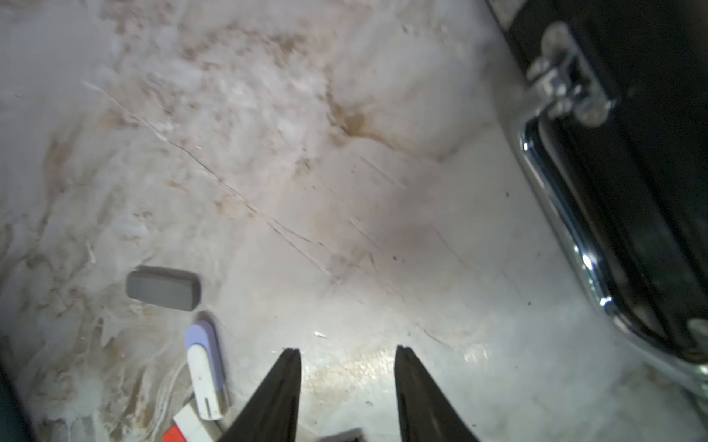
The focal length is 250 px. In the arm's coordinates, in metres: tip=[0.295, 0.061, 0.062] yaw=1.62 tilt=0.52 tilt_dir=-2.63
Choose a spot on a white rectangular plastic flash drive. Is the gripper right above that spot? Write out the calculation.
White rectangular plastic flash drive: pixel (200, 336)
Spot straight below the gripper: (371, 315)
Gap right in the image ≈ -0.107 m
Gap up in the image ≈ -0.020 m
Image right, in the arm's axes = (cos(yaw), sin(yaw)) = (cos(1.62), sin(1.62)) = (-0.049, 0.999)
Image up, in the arm's axes = (-sin(yaw), cos(yaw)) = (-0.999, -0.049)
Move = gap right × image right + gap up × image up = -0.107 × (-0.049, 0.999) + (-0.020) × (-0.999, -0.049) = (0.025, -0.106) m
New position = tip + move = (0.295, 0.061) + (0.025, -0.106) = (0.320, -0.045) m
Distance to move = √(0.025² + (-0.106)²) = 0.109 m
Lined up (within 0.02 m)? 0.109 ≥ 0.02, so no
